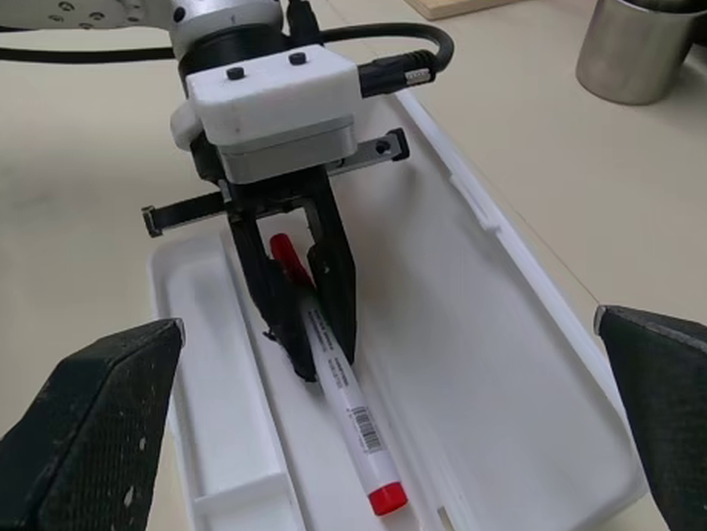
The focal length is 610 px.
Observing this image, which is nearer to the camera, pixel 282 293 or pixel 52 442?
pixel 52 442

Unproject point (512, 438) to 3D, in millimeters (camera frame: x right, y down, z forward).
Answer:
(53, 57, 202)

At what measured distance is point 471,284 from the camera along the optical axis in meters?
0.218

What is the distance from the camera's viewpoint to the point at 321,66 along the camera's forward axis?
0.617 feet

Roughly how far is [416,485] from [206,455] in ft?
0.286

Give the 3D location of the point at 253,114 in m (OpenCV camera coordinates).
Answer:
(-0.030, -0.045, 0.181)

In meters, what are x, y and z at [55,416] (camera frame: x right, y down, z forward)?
(-0.033, 0.017, 0.066)

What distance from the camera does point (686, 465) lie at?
7.8 cm

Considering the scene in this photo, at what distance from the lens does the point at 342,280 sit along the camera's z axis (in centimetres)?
25.1

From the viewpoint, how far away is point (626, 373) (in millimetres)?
95

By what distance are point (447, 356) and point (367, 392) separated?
0.049m

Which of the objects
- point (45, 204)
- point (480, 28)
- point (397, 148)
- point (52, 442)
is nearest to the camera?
point (52, 442)

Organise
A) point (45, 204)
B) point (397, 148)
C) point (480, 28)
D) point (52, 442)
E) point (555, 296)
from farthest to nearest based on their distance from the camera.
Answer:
point (480, 28) → point (45, 204) → point (397, 148) → point (555, 296) → point (52, 442)

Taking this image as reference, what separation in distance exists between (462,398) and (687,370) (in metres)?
0.152

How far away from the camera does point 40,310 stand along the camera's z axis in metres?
0.291

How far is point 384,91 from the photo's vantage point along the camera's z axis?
0.719 ft

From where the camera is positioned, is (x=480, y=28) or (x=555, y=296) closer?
(x=555, y=296)

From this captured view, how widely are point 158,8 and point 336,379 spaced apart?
0.549ft

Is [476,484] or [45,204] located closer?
[476,484]

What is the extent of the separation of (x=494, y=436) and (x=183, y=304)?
0.537 feet

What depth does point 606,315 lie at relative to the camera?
4.01 inches

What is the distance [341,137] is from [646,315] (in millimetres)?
127

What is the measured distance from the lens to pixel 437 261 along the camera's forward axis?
0.236 metres
